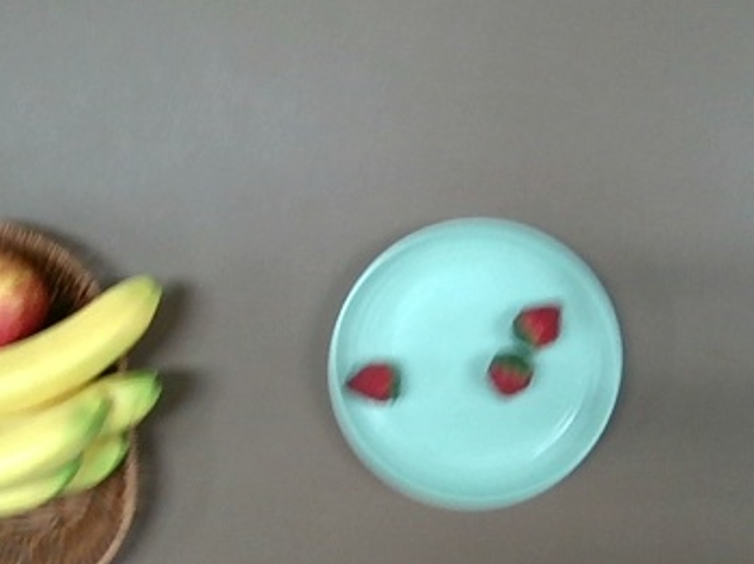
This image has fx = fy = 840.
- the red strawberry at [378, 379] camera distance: 57.5 cm
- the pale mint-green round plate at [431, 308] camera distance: 59.0 cm
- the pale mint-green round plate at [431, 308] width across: 20.0 cm
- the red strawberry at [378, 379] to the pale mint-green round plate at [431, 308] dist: 6.3 cm
